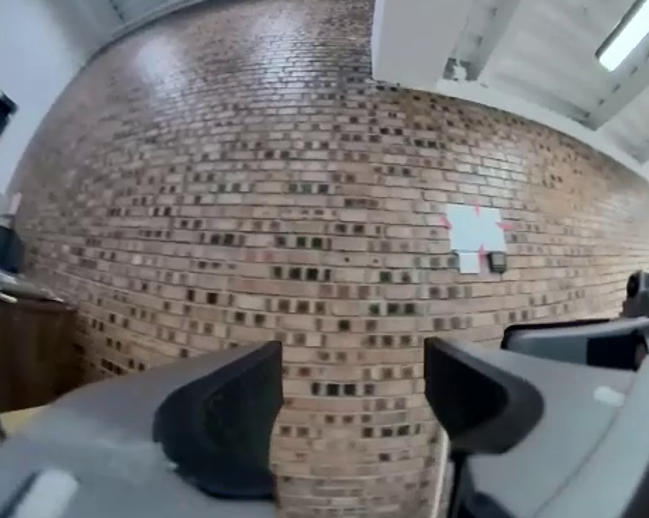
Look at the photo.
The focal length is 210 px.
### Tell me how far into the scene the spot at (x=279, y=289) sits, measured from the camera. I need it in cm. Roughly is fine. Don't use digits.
Eighty centimetres.

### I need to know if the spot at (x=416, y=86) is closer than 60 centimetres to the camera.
No.

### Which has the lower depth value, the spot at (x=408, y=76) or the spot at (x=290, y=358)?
The spot at (x=290, y=358).

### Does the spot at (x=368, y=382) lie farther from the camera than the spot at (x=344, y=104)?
No.

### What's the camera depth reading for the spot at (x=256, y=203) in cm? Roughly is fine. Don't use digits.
Eighty-eight centimetres.

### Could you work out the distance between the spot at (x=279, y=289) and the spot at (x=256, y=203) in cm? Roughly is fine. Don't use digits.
Thirty-seven centimetres.

